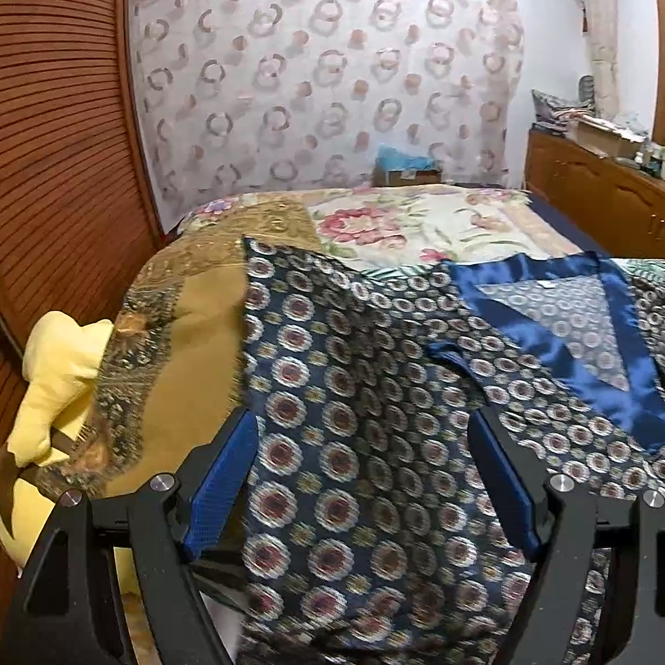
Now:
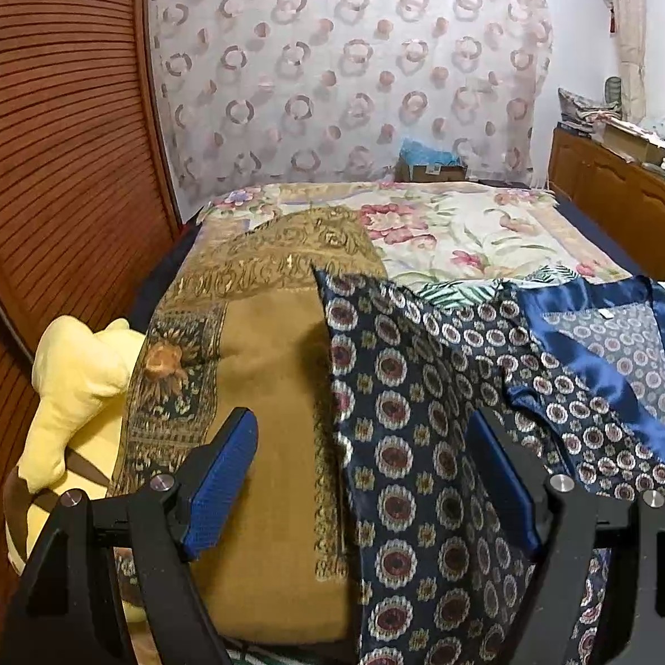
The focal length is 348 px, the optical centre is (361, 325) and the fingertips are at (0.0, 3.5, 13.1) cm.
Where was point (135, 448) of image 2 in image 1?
[102, 390]
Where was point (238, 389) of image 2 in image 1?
[186, 340]
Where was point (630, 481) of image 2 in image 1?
[562, 431]
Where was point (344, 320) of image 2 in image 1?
[261, 271]
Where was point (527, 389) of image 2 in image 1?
[450, 345]
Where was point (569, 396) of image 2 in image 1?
[497, 353]
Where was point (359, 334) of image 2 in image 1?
[271, 281]
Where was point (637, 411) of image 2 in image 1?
[573, 368]
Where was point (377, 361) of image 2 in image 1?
[286, 303]
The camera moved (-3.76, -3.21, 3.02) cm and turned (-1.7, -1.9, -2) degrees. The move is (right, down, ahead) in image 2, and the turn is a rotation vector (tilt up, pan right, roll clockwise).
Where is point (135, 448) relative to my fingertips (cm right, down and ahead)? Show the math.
In image 1: (102, 390)
Lens distortion: too large to triangulate
Estimated depth ≈ 14.0 cm
Right of the camera ≈ -11.4 cm
Down from the camera ≈ 6.2 cm
Offset = (right, down, depth) − fingertips = (-11.4, 6.2, 14.0) − (0.0, 3.5, 13.1) = (-11.4, 2.7, 0.9) cm
If I closed now, would that point be between the fingertips? no
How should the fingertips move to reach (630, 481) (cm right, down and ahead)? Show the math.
In image 1: (562, 431)
Lens distortion: too large to triangulate
Estimated depth ≈ 15.2 cm
Right of the camera ≈ 16.9 cm
Down from the camera ≈ 9.8 cm
Offset = (right, down, depth) − fingertips = (16.9, 9.8, 15.2) − (0.0, 3.5, 13.1) = (16.9, 6.3, 2.1) cm
If I closed now, would that point be between the fingertips? no
